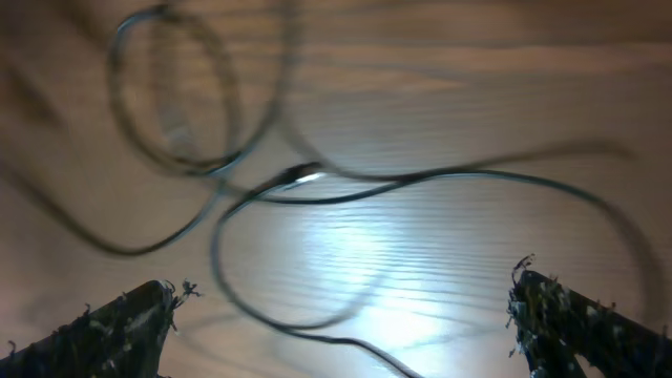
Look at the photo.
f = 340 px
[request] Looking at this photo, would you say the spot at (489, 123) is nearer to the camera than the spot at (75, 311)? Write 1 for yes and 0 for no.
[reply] 1
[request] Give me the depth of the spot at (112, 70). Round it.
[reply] 27 cm.
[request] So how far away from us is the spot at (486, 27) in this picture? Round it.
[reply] 20 cm.
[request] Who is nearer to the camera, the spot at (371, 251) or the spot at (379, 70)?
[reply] The spot at (379, 70).
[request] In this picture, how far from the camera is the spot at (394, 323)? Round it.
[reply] 28 cm.
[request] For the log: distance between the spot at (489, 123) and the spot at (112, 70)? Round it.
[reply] 29 cm.
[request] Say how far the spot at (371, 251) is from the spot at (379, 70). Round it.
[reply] 13 cm.
